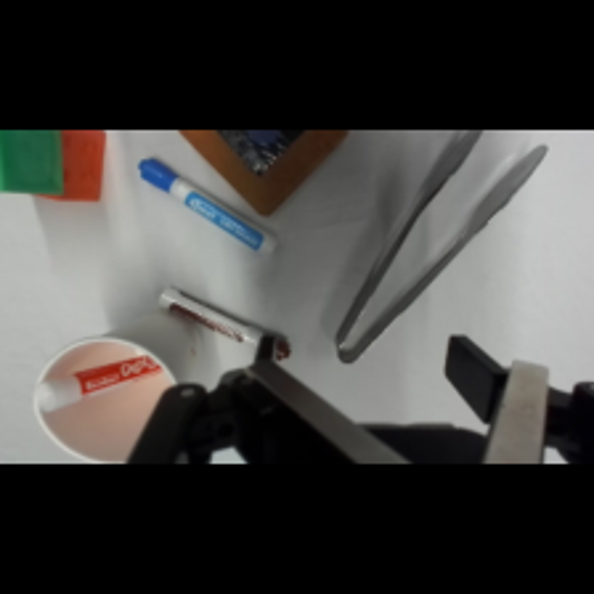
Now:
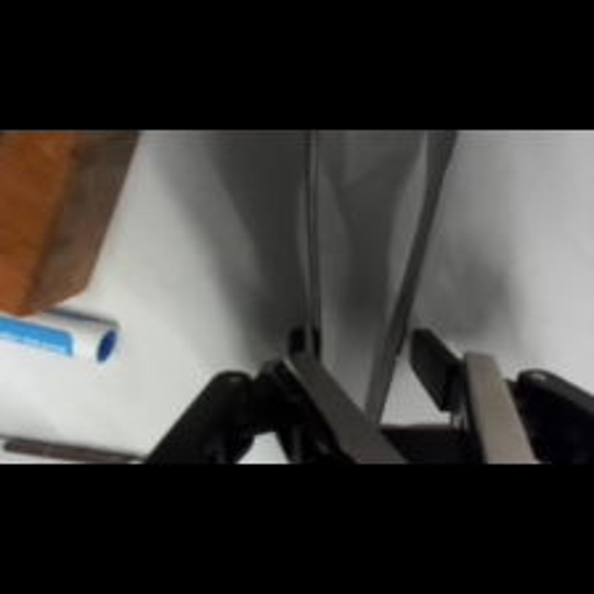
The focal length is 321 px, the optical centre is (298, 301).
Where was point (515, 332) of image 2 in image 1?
[477, 307]
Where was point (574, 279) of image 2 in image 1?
[510, 287]
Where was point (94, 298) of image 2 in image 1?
[272, 221]
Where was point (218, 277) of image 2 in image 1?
[344, 231]
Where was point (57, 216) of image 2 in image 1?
[307, 175]
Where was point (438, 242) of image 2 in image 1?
[456, 249]
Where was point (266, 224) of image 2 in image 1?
[379, 212]
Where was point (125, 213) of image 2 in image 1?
[310, 183]
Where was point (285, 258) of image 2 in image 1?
[381, 233]
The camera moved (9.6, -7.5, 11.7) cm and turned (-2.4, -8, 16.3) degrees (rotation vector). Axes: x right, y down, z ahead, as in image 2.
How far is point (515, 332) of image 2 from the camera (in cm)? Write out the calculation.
Match in image 1: (477, 307)
Lens distortion: small
Without the rotation = (477, 307) rotated by (2.4, 8, -16.3) degrees = (533, 231)
Parallax in y = 231 - 332 = -101 px
Pixels from centre = 231 - 301 = -70 px
Depth = (focal length * move down - pixels from centre * move ahead) / parallax = (321 * (-7.5) - (-70) * 11.7) / (-101) = (-2407.5 - (-819)) / (-101) = -1588.5 / (-101) = 15.7 cm
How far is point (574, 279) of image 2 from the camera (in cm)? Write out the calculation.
Match in image 1: (510, 287)
Lens distortion: small
Without the rotation = (510, 287) rotated by (2.4, 8, -16.3) degrees = (566, 198)
Parallax in y = 198 - 279 = -81 px
Pixels from centre = 198 - 301 = -103 px
Depth = (focal length * move down - pixels from centre * move ahead) / parallax = (321 * (-7.5) - (-103) * 11.7) / (-81) = (-2407.5 - (-1205.1)) / (-81) = -1202.4 / (-81) = 14.8 cm
